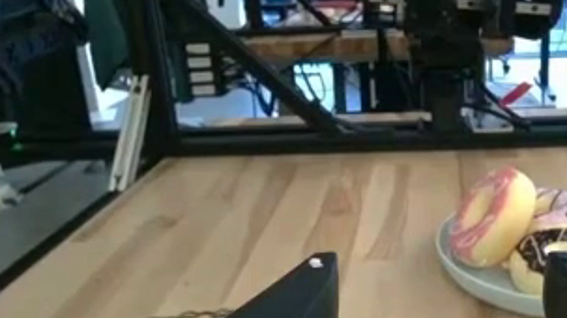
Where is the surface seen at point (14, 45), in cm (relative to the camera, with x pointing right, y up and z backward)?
(-34.7, 14.8, -88.1)

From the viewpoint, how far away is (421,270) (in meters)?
0.467

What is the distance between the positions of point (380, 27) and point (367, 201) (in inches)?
44.70

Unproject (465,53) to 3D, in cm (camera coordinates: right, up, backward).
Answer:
(21.0, 12.3, -68.4)

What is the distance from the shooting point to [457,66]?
2.288 feet

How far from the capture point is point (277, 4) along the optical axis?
2451mm

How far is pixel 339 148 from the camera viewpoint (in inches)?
30.06

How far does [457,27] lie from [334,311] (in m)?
0.506

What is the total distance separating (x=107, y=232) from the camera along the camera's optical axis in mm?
613

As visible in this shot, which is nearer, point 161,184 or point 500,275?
point 500,275

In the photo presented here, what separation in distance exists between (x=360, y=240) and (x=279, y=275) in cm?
8.2

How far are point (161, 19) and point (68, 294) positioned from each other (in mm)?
384

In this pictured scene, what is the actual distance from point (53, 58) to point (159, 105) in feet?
0.906

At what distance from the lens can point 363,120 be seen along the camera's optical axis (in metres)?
0.841

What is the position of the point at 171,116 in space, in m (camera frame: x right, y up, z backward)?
(-0.136, 0.052, -0.805)

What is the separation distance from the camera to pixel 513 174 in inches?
17.62

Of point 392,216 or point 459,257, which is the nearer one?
point 459,257

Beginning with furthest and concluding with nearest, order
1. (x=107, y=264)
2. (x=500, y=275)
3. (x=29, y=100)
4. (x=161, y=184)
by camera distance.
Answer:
(x=29, y=100) > (x=161, y=184) > (x=107, y=264) > (x=500, y=275)

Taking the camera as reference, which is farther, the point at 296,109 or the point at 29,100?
the point at 29,100

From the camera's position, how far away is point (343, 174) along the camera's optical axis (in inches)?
27.00

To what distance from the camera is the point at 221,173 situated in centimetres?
73.9

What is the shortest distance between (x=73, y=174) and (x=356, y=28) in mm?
1134

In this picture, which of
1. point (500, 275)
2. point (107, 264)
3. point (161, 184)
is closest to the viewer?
point (500, 275)
